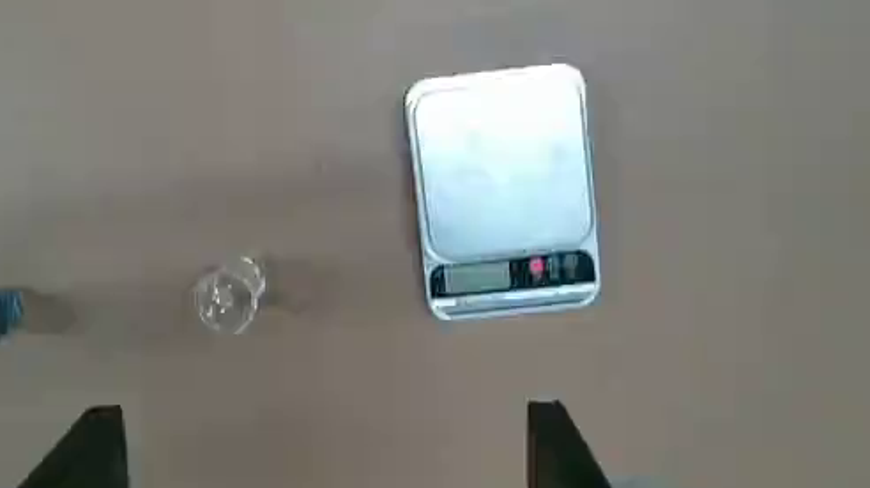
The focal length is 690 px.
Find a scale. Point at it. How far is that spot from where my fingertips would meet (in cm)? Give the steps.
Where the fingertips would meet: at (332, 407), depth ≈ 15.6 cm
Scale: at (499, 138), depth ≈ 55.0 cm
Forward = object depth - fingertip depth = 55.0 - 15.6 = 39.4 cm
Right of the fingertips ≈ 11.2 cm
Down from the fingertips ≈ -7.8 cm
Straight-line distance = sqrt(forward^2 + right^2 + down^2) = sqrt(39.4^2 + 11.2^2 + (-7.8)^2) = 41.7 cm
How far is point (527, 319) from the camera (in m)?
0.598
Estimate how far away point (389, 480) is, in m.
0.616
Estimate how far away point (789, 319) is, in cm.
59.1
